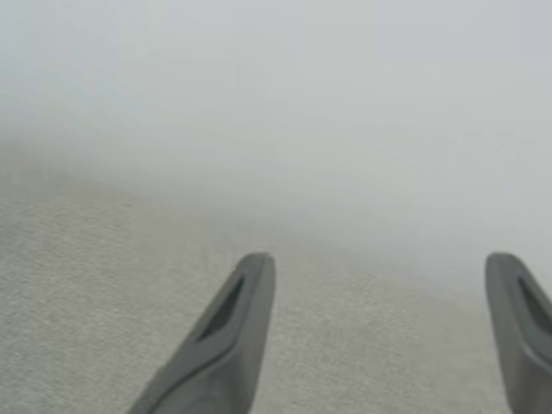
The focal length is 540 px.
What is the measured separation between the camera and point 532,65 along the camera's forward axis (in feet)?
1.57

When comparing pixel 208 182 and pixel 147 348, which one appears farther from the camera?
pixel 208 182

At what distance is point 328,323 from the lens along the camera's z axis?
1.291 feet

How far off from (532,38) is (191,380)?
495 millimetres

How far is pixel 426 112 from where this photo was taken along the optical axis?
54.5 centimetres

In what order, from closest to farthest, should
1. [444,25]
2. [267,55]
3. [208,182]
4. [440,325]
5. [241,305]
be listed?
[241,305] < [440,325] < [444,25] < [267,55] < [208,182]

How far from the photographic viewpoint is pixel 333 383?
34.2cm

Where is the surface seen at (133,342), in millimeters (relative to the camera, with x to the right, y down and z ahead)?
(-91, 87, 362)

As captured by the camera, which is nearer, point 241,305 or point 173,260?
point 241,305

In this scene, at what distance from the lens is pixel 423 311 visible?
1.371 ft

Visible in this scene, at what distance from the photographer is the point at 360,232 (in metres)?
0.64

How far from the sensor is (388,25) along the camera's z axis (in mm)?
525

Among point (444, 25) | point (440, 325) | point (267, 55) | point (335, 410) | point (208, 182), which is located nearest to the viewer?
point (335, 410)

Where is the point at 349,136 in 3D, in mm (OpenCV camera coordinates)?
(82, -78, 594)

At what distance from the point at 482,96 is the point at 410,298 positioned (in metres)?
0.22

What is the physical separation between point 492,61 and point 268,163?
282 mm

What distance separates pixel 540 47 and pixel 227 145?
0.37 m

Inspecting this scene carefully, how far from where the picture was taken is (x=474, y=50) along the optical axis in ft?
1.63

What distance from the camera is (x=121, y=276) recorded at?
1.375 feet

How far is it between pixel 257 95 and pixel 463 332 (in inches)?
14.01

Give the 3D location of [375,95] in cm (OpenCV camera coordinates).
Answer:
(10.3, -11.6, 56.1)

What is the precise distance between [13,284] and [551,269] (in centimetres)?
50.7

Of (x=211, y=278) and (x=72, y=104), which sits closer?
(x=211, y=278)
